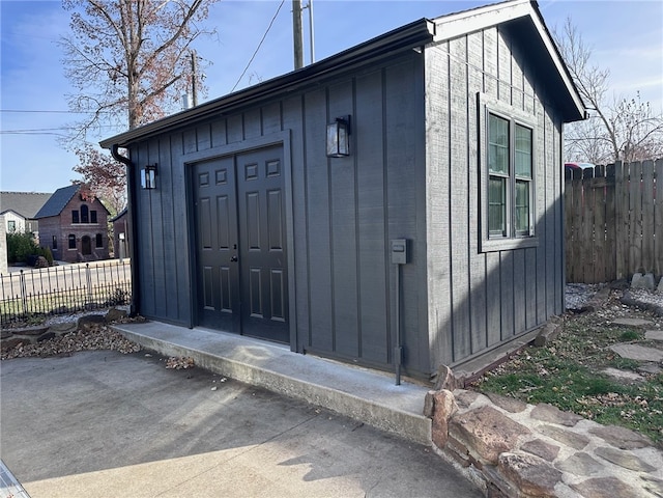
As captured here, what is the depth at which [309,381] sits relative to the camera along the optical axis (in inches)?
137

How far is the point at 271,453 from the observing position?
8.90 ft

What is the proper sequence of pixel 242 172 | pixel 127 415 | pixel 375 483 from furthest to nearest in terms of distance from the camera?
pixel 242 172
pixel 127 415
pixel 375 483

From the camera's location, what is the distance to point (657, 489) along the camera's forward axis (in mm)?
1887

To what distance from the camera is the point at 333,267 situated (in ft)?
12.7

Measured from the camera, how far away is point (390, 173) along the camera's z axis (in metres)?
3.44

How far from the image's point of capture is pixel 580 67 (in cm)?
1338

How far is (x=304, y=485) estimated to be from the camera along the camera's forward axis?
2.36m

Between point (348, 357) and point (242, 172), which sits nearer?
point (348, 357)

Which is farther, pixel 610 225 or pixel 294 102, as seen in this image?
pixel 610 225

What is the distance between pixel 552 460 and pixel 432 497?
0.62 m

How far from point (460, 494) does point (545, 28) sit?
4.42 meters

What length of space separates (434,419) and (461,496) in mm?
502

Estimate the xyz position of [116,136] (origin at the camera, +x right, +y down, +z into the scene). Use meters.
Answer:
(-2.98, -1.56, 6.00)

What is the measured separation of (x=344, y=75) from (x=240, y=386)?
2867 mm

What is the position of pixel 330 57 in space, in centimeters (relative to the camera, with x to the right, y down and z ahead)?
(0, -149, 337)

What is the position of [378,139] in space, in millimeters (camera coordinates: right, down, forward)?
(381, -883, 3494)

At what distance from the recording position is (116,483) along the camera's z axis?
2.46 m

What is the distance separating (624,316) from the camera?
5242 mm

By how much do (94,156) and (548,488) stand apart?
39.0ft

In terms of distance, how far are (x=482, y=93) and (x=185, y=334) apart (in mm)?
4194

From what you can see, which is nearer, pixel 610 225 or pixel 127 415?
pixel 127 415

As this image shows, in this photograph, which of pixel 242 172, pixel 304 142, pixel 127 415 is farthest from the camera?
pixel 242 172
